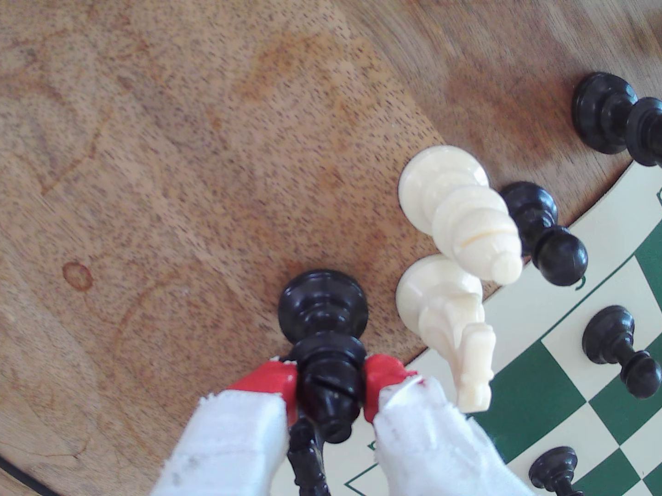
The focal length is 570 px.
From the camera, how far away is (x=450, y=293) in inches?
4.83

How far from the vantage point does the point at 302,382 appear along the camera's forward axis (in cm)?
10.8

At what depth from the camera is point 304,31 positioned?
0.112m

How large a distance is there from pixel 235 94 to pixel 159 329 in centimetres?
6.2

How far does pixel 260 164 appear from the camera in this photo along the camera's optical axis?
4.85 inches

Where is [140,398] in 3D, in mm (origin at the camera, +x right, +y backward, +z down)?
(-53, -146, 42)

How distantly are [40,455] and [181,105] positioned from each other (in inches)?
4.91

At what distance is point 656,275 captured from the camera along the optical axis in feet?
0.466

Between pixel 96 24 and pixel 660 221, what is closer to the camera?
pixel 96 24

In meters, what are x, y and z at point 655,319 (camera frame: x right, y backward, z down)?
(0.103, -0.149, 0.022)

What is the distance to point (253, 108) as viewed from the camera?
11.8 cm

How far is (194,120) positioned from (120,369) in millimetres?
71

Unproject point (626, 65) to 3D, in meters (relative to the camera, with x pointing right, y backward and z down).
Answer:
(0.076, -0.118, -0.047)

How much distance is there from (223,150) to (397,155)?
0.126 ft

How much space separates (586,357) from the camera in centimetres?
15.2

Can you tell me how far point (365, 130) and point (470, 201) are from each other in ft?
0.103

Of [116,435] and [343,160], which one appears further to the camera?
[116,435]

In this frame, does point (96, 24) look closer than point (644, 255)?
Yes

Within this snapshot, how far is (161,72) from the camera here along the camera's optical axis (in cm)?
11.3

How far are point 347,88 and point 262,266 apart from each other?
4.6cm

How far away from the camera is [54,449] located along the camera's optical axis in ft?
0.503
